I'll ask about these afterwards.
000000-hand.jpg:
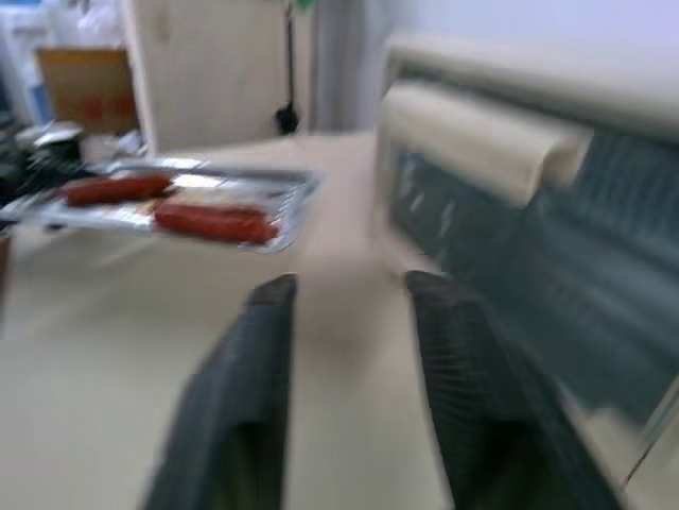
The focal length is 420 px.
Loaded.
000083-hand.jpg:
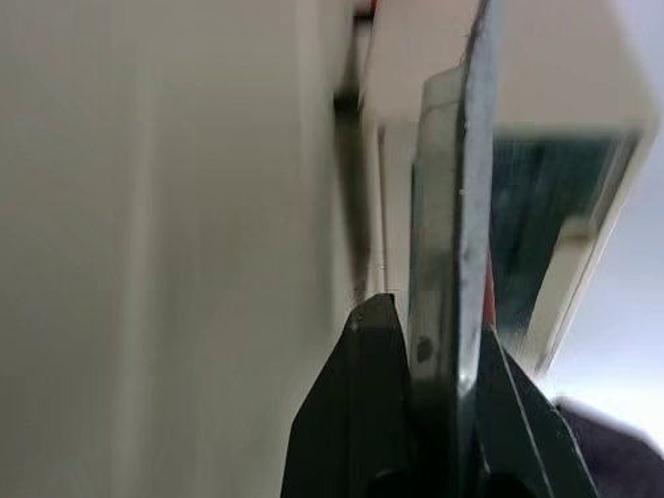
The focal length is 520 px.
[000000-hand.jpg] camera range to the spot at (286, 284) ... 9.1 centimetres
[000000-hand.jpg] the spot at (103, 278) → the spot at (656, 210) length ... 35.7 centimetres
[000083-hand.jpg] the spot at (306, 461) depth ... 6.0 centimetres
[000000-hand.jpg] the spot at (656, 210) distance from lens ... 17.6 centimetres
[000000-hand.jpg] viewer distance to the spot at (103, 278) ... 33.0 centimetres
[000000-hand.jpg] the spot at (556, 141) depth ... 18.2 centimetres
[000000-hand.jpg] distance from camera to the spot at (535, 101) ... 21.1 centimetres
